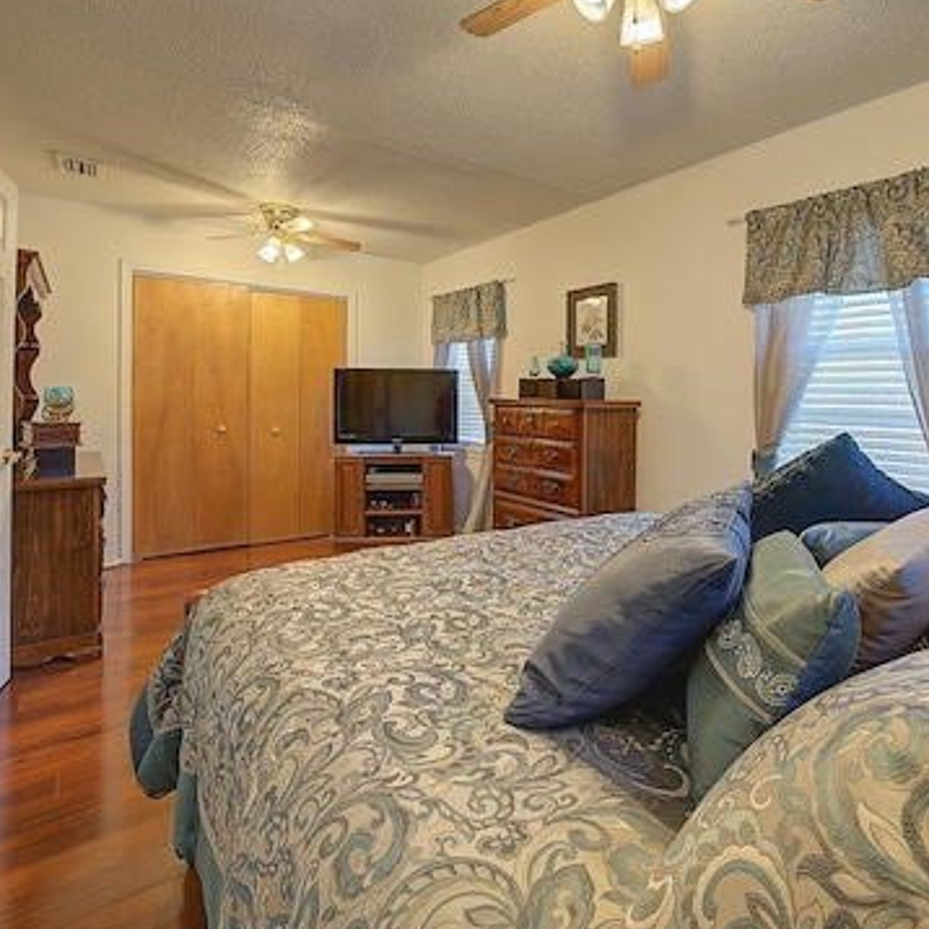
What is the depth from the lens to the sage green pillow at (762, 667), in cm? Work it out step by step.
Edge pixels: (821, 568), (697, 805)
True span parallel to the image plane ≈ 31.8 cm
Span in the image = sqrt((821 - 697)^2 + (805 - 568)^2) = 267 px
Focal length ≈ 630 px
Depth = focal length * true span / span in the image = 630 * 31.8 / 267 = 75.0 cm
